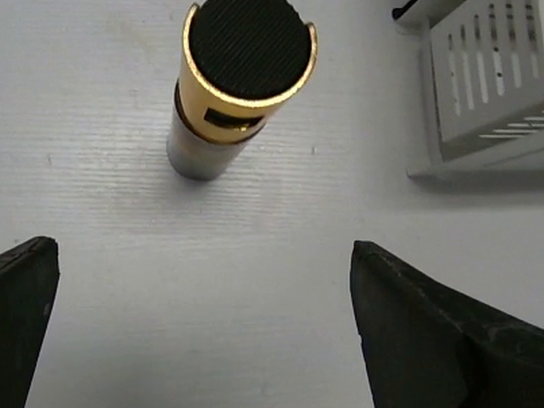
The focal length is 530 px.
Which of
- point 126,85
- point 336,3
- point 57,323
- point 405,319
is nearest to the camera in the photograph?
point 405,319

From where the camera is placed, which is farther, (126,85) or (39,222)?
(126,85)

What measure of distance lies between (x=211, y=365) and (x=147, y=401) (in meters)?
0.042

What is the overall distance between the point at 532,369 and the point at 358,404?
29.1 centimetres

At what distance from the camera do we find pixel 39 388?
0.294 m

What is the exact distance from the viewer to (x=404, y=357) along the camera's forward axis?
108 mm

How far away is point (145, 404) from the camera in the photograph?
0.307 m

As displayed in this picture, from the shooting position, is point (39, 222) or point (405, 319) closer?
point (405, 319)

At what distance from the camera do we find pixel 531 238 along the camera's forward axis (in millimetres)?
377

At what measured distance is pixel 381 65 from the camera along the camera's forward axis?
365mm

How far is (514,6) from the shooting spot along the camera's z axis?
0.884 ft

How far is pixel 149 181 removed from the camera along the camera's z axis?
321mm

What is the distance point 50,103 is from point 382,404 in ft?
0.885

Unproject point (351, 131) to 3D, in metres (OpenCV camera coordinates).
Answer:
(0.052, -0.048, 0.355)

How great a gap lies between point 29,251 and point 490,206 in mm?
322

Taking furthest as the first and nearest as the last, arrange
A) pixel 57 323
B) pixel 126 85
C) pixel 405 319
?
pixel 126 85, pixel 57 323, pixel 405 319

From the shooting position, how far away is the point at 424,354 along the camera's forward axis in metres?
0.098

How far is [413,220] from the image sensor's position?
35.8cm

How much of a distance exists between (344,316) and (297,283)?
0.037 metres

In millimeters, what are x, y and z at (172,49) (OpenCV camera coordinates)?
(-64, -99, 333)

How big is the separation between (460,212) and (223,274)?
0.165 m

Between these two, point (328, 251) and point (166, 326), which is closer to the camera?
point (166, 326)

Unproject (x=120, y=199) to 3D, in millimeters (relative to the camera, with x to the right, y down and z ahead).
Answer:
(-92, -3, 316)
